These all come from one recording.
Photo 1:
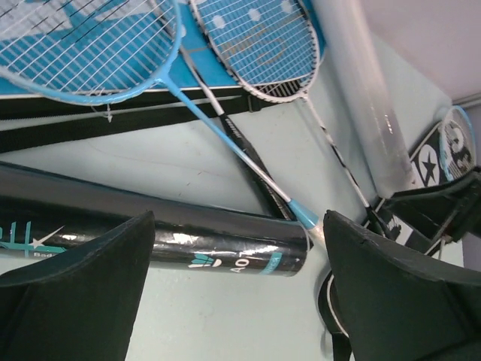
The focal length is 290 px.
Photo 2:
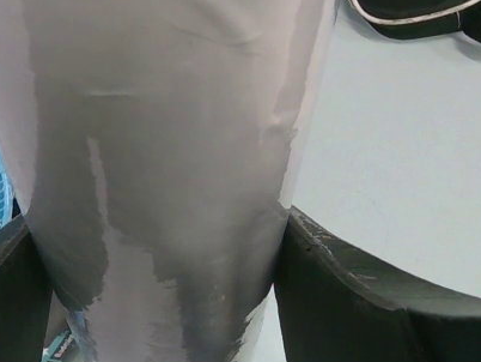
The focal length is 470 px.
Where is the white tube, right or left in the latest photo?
left
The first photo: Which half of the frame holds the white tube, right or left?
right
